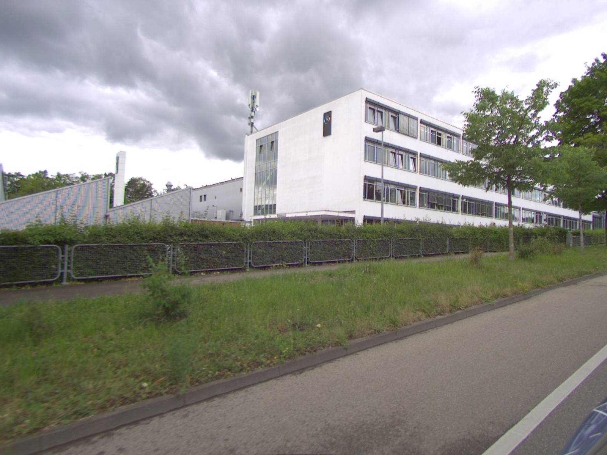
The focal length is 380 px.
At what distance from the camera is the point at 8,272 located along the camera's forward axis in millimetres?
8128

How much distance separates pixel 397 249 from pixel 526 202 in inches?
2015

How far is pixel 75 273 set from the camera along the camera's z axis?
959 centimetres

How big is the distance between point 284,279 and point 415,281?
2.68 metres

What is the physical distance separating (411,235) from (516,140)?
6231 millimetres

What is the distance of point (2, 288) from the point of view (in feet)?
26.3

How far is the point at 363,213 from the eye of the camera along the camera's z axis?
117ft

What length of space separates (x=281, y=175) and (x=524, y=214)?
3870 centimetres

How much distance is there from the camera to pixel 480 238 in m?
22.4

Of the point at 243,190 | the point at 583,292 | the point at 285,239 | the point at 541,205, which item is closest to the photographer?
the point at 583,292

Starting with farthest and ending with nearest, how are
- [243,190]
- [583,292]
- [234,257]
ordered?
[243,190] > [234,257] > [583,292]

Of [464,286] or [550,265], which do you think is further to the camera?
[550,265]

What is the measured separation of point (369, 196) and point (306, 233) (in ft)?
96.6

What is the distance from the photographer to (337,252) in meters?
14.7

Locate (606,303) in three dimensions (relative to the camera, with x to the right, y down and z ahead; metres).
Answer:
(6.00, 1.45, 7.48)

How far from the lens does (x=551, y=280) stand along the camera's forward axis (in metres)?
9.67

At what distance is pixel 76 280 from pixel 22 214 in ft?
111

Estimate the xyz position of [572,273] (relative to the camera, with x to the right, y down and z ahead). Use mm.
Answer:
(7800, 1278, 10935)

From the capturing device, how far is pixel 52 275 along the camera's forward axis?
893 centimetres

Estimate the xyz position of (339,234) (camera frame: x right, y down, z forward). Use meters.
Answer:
(1.42, 0.27, 14.71)

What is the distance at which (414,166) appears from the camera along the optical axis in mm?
41426
